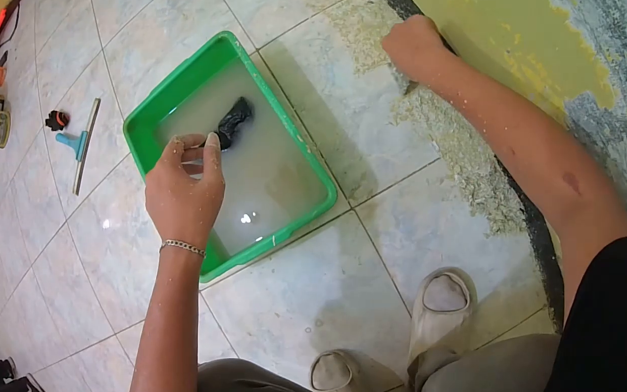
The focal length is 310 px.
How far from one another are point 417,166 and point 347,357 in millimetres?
407

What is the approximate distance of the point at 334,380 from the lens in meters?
0.562

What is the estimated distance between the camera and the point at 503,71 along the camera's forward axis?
34.0 cm

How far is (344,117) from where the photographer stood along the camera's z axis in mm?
589

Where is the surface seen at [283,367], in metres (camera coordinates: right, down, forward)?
(-0.065, 0.384, 0.624)

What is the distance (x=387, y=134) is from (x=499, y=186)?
0.238 metres

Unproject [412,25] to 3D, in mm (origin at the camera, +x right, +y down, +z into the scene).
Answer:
(141, -238, 374)

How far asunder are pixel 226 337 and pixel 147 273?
0.268m

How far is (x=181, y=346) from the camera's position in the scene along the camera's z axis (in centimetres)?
25.7

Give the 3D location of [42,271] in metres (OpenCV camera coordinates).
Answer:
(-1.016, 0.273, 0.809)

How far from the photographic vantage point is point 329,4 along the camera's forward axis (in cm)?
58.5

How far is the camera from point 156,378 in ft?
0.765

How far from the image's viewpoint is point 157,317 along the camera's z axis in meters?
0.261

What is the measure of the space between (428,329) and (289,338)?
296mm

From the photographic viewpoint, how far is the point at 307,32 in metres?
0.598

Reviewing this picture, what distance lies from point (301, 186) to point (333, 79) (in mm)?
288

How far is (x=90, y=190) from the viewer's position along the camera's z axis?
2.365 feet

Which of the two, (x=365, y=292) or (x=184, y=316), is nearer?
(x=184, y=316)

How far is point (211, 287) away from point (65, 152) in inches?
24.74
